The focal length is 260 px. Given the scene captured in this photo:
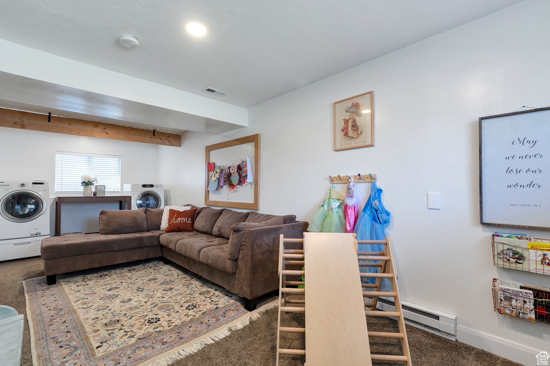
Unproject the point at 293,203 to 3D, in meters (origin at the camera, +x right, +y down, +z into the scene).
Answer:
(0.24, 0.27, 3.31)

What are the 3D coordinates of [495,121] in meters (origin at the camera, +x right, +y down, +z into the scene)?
(1.59, -0.45, 1.86)

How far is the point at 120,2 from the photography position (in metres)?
1.76

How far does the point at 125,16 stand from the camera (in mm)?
1895

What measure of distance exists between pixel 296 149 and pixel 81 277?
326 centimetres

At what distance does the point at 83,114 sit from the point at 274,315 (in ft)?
15.7

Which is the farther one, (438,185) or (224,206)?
(224,206)

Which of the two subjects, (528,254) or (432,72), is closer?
(528,254)

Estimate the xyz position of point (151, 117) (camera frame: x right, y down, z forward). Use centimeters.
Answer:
(-173, -93, 358)

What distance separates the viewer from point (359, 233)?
7.85 ft

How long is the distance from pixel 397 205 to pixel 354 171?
535mm

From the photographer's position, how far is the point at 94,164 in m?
5.57

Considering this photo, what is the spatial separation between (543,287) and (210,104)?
12.3ft

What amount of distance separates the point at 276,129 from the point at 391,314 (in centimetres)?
260

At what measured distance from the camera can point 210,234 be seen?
3937 millimetres

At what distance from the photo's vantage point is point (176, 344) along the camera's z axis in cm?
189

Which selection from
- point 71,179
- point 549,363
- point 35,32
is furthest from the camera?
point 71,179

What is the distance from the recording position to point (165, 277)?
3324 millimetres

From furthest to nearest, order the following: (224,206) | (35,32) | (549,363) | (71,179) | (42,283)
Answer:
(71,179), (224,206), (42,283), (35,32), (549,363)

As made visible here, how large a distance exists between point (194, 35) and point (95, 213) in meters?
5.05

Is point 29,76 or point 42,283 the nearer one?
point 29,76

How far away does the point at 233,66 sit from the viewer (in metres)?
2.67

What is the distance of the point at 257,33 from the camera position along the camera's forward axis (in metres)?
2.13
